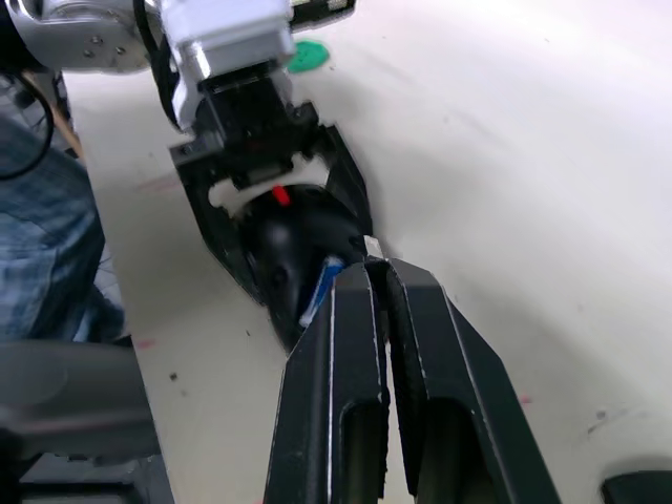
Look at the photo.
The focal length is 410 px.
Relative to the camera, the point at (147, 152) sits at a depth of 0.279 m.
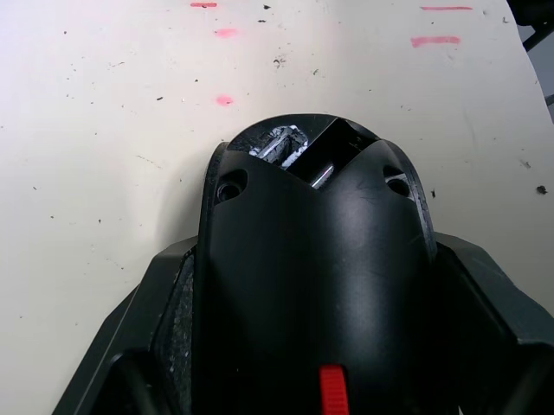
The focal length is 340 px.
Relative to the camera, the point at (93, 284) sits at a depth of 0.099 m.
